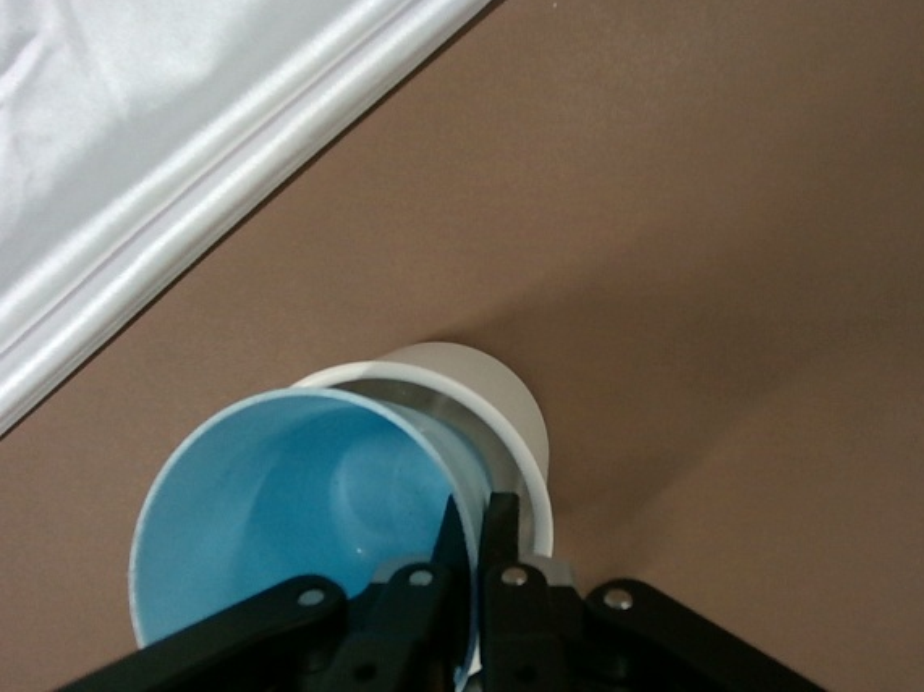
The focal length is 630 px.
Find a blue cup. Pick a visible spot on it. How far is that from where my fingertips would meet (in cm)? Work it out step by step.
Where the fingertips would meet: pixel (483, 547), depth ~ 16.4 cm
Blue cup: pixel (303, 481), depth ~ 18.7 cm
Ahead = object depth - fingertip depth = 18.7 - 16.4 = 2.3 cm
Right of the fingertips ~ -5.5 cm
Down from the fingertips ~ -1.1 cm
Total distance = sqrt(ahead**2 + right**2 + down**2) = sqrt(2.3**2 + (-5.5)**2 + (-1.1)**2) = 6.1 cm
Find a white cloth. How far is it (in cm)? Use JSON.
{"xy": [185, 54], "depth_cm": 24.8}
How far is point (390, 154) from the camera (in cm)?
24.9
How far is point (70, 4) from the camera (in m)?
0.252
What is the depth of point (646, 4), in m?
0.237
